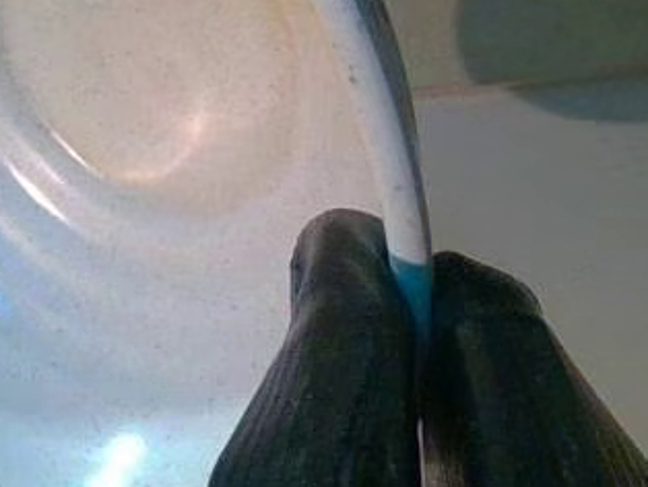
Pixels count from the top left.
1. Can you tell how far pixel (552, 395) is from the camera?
6.7 cm.
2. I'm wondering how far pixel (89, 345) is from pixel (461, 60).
37.4 cm.
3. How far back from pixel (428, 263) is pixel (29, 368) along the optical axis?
9.3 cm.
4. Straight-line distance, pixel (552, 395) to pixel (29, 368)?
13.6 cm.
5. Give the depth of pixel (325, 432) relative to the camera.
6.4 cm.
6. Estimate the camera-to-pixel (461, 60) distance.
49.9 cm.
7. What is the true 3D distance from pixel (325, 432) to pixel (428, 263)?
2.5 cm.
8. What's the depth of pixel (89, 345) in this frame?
17.4 cm.
